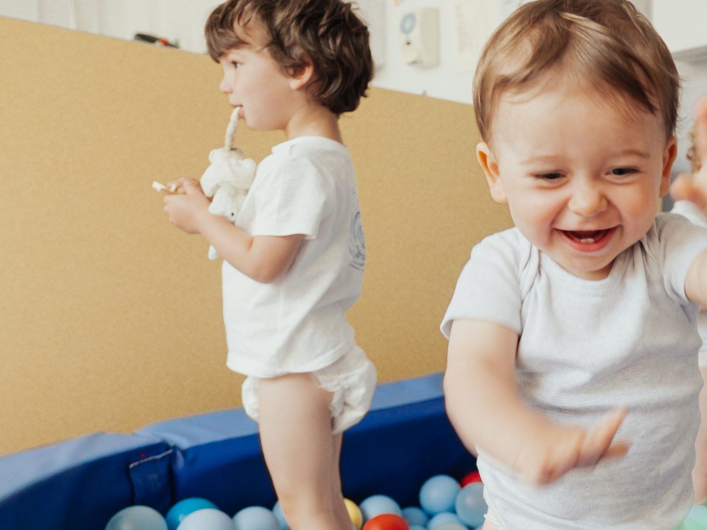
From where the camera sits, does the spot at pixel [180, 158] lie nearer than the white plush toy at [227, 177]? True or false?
False

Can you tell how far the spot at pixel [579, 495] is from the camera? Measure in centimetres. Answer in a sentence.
Measured from the camera, the spot at pixel [579, 495] is 86.1 centimetres away.

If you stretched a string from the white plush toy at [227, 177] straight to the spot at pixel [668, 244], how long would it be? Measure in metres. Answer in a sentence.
A string stretched from the white plush toy at [227, 177] to the spot at pixel [668, 244] would measure 0.651 metres.

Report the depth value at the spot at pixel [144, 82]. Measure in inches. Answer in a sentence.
In this image, the depth of the spot at pixel [144, 82] is roughly 66.2 inches.

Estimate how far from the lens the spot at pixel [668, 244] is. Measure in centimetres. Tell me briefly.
The depth of the spot at pixel [668, 244] is 85.7 centimetres.

